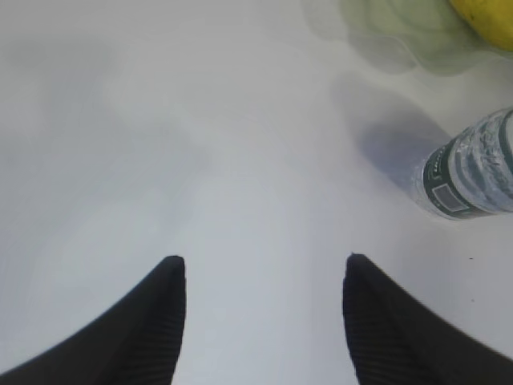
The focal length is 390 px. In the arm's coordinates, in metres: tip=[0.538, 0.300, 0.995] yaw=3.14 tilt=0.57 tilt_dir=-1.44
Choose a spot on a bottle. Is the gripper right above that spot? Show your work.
Bottle: at (466, 178)
Spot straight below the gripper: (280, 268)
Offset right in the image ≈ 0.113 m
Offset up in the image ≈ 0.057 m
Image right, in the arm's axes = (cos(yaw), sin(yaw)) = (cos(3.14), sin(3.14)) = (-1.000, 0.002)
Image up, in the arm's axes = (-sin(yaw), cos(yaw)) = (-0.002, -1.000)
Move = offset right * image right + offset up * image up = 0.113 * (-1.000, 0.002) + 0.057 * (-0.002, -1.000) = (-0.113, -0.057) m
Goal = tip + move = (0.538, 0.300) + (-0.113, -0.057) = (0.425, 0.243) m
Length of the move = sqrt((-0.113)^2 + (-0.057)^2) = 0.127 m
Lined up (within 0.02 m)? 0.127 >= 0.02, so no
